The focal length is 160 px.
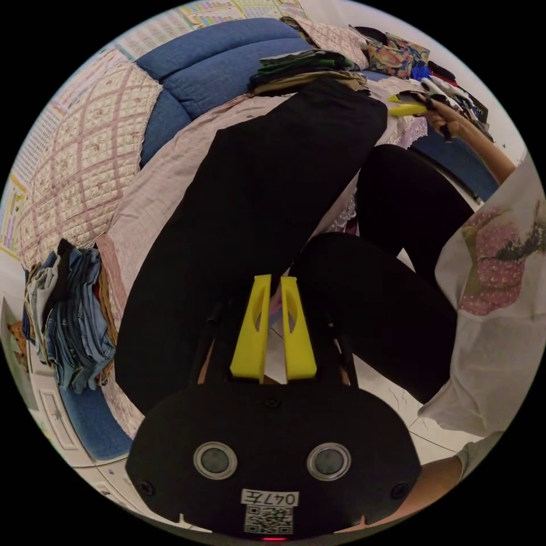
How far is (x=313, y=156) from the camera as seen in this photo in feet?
0.848

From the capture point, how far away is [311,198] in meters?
0.266

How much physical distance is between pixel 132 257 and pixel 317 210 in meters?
0.576

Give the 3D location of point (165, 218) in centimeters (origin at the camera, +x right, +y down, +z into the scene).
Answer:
(-33.9, -18.6, 40.4)

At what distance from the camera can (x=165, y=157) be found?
20.30 inches

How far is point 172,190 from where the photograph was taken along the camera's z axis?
43.5cm

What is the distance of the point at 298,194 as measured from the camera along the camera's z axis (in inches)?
10.45

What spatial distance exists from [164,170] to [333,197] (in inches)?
27.45

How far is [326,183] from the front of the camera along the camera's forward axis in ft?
0.857

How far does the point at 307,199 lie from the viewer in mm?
266

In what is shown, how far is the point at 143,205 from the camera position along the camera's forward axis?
47.1 cm

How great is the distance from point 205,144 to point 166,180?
210 millimetres

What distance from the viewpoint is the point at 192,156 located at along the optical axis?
0.461m

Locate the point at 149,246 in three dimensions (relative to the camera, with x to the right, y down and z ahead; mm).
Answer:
(-387, -98, 394)

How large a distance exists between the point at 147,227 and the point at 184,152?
37.1 cm

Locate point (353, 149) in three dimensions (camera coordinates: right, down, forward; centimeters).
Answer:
(16.2, -26.9, 24.7)

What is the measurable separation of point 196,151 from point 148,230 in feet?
1.195

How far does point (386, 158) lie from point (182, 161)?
68.4 cm
